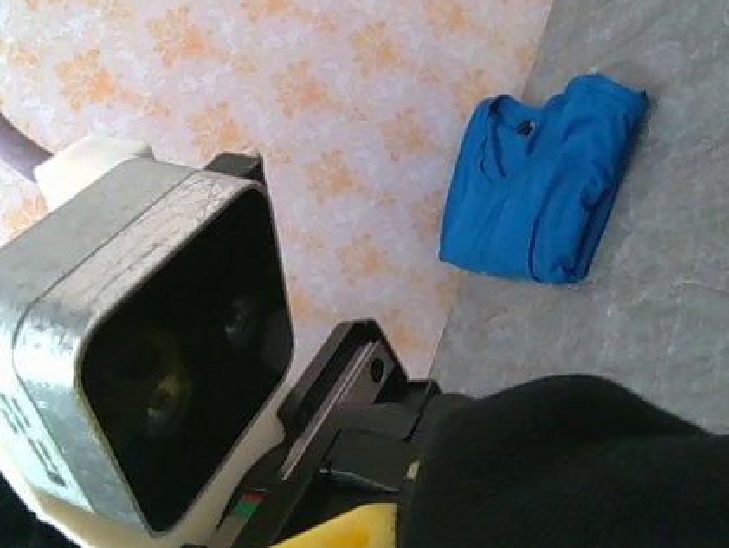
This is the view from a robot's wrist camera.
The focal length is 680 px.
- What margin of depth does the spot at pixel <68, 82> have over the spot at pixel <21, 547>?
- About 47.7cm.
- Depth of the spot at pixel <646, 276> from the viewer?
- About 45.3cm.
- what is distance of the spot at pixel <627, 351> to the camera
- About 44.8cm.
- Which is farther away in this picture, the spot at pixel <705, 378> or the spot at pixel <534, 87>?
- The spot at pixel <534, 87>.
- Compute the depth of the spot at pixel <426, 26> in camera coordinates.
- About 73.2cm.
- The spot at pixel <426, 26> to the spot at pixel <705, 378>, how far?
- About 49.8cm.
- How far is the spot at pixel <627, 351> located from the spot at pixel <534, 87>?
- About 34.6cm.
